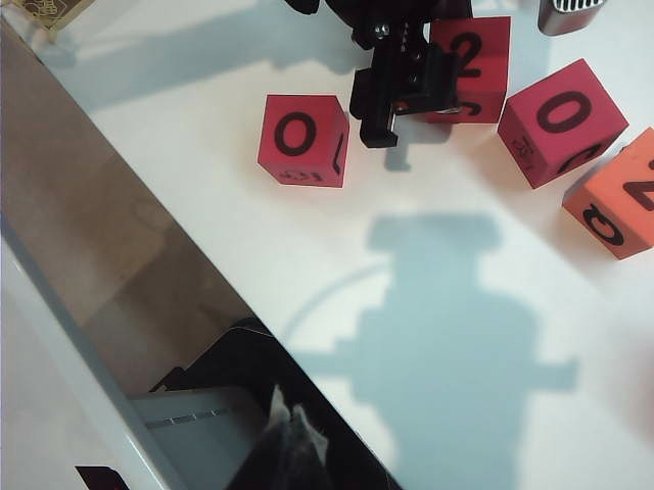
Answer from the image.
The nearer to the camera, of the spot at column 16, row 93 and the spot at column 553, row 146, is the spot at column 553, row 146.
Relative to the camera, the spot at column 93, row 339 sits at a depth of 1212 mm.
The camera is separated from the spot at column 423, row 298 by 330 mm.
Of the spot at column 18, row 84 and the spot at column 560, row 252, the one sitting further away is the spot at column 18, row 84.
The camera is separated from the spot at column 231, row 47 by 400 mm.
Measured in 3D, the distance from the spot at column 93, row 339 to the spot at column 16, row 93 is 809 mm.
